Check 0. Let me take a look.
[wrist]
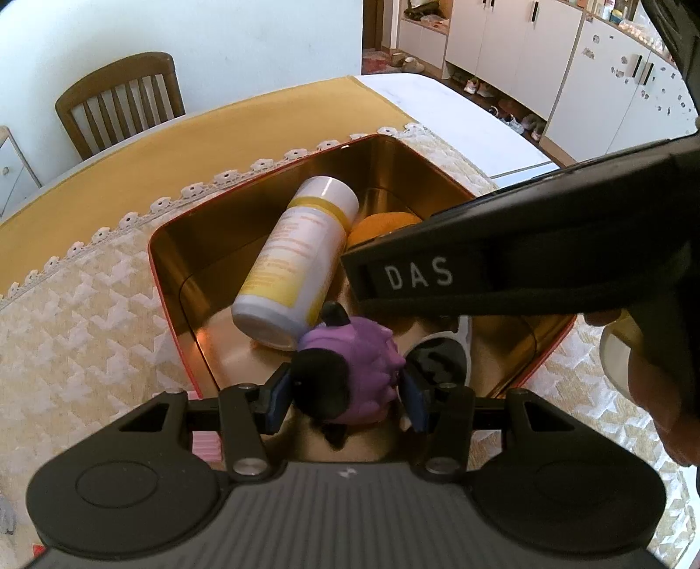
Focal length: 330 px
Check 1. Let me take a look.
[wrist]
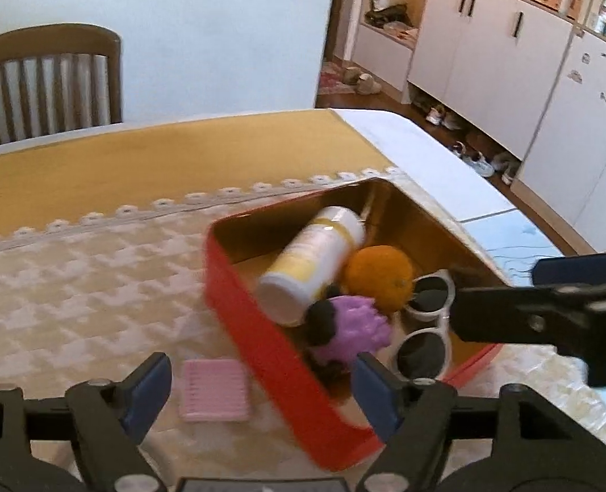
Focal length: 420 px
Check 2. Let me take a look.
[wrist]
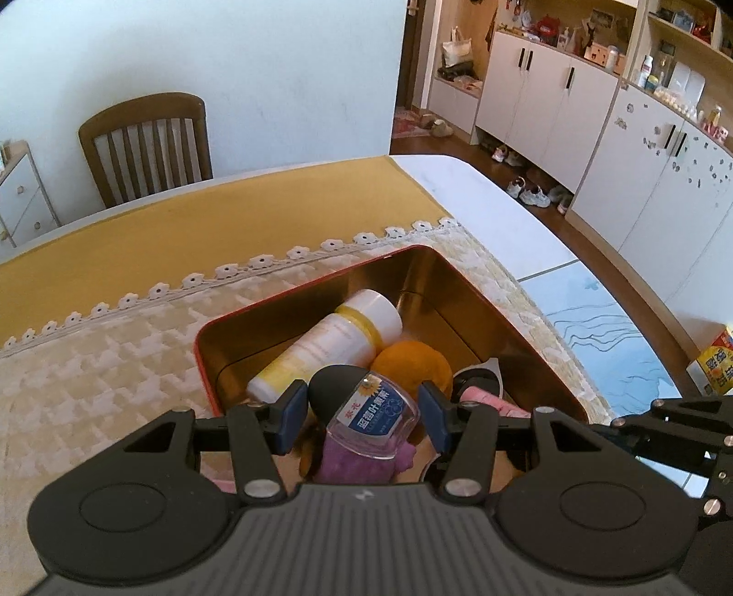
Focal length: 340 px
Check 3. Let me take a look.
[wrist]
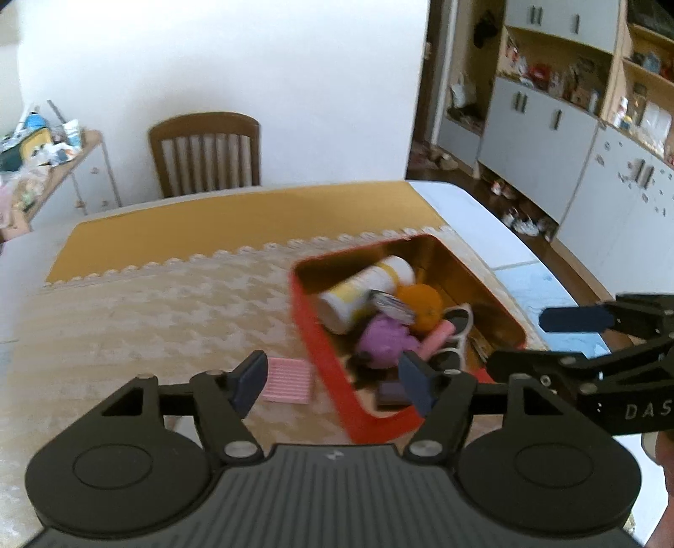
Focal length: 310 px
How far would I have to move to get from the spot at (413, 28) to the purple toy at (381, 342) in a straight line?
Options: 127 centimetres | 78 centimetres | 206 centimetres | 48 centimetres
127 centimetres
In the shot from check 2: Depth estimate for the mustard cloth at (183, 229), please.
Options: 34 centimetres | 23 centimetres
34 centimetres
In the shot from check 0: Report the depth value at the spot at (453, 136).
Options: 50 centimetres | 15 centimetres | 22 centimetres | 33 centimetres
33 centimetres
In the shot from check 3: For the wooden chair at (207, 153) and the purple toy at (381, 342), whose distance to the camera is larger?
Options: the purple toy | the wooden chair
the wooden chair
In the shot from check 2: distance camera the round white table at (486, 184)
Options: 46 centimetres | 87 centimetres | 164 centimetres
46 centimetres
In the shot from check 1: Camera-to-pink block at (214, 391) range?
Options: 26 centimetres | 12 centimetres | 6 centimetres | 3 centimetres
26 centimetres
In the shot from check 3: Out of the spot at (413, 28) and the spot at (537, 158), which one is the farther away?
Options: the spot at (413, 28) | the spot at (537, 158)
the spot at (537, 158)
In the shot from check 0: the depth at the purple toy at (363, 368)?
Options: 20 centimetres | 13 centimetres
13 centimetres
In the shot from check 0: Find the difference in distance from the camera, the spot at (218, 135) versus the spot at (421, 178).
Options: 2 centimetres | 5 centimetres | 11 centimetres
11 centimetres
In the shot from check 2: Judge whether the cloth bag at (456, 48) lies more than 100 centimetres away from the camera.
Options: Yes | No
Yes
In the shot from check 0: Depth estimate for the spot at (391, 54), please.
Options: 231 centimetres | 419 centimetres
231 centimetres
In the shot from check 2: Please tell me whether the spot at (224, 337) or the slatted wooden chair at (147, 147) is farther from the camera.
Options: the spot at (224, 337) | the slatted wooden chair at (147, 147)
the slatted wooden chair at (147, 147)
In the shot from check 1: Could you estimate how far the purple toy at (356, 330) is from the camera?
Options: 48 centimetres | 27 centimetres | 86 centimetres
27 centimetres
